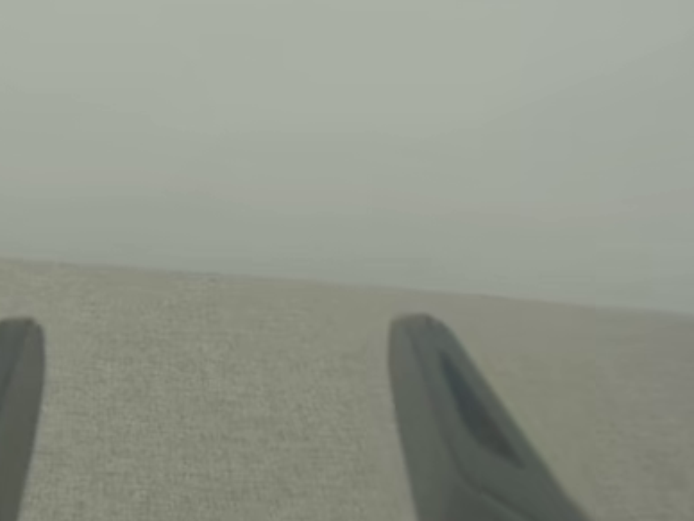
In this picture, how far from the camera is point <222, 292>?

around 46.4 cm

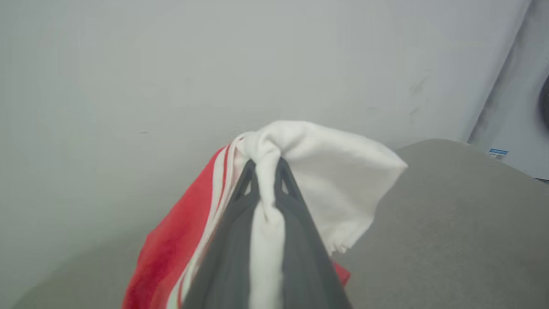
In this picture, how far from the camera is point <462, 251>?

around 38.5 cm

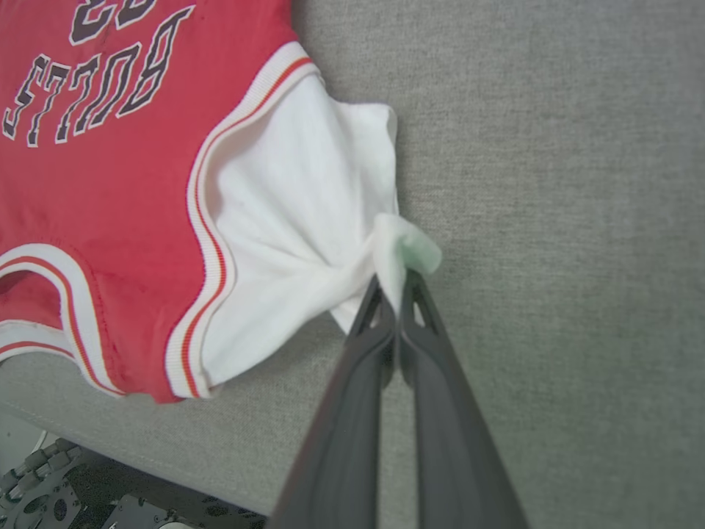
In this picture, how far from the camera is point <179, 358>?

around 15.0 cm

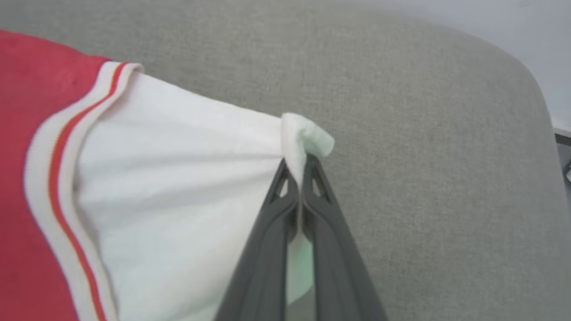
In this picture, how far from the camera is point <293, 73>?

around 22.1 cm

